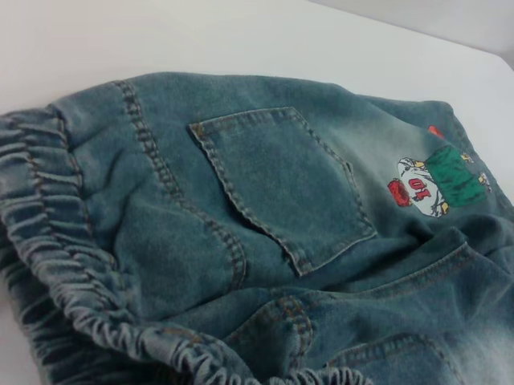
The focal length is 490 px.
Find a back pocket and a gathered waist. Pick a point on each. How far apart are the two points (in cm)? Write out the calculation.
Back pocket: pixel (281, 184), depth ~ 32.2 cm
Gathered waist: pixel (71, 281), depth ~ 19.9 cm
Gap in the image plane ~ 10.1 cm
Depth gap = 32.2 - 19.9 = 12.3 cm
Total distance = sqrt(gap in the image plane**2 + depth gap**2) = sqrt(10.1**2 + 12.3**2) = 15.9 cm
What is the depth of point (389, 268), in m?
0.312
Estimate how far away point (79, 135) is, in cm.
23.0
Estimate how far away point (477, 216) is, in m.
0.379
